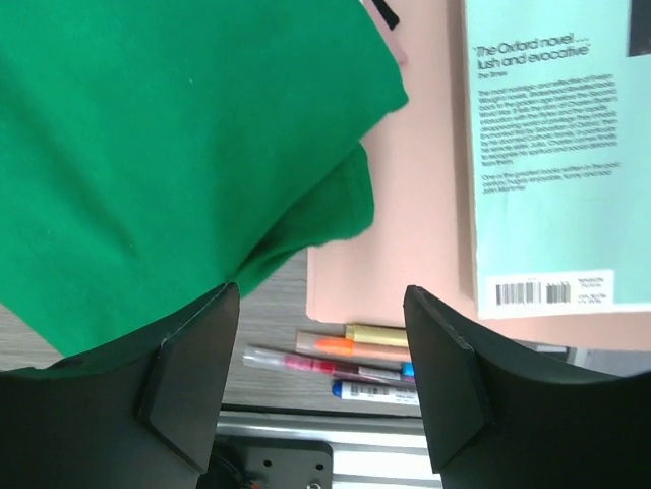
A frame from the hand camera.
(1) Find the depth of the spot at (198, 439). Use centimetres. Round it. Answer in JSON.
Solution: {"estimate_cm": 10}
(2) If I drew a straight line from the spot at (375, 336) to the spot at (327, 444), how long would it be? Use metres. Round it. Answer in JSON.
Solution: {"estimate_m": 0.10}
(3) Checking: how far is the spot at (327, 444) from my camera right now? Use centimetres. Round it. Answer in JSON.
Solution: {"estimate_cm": 31}
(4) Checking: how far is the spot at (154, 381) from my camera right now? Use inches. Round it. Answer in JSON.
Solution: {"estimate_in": 3}
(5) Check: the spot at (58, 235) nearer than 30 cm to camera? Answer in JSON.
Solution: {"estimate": true}
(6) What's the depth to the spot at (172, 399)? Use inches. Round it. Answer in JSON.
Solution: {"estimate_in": 3}
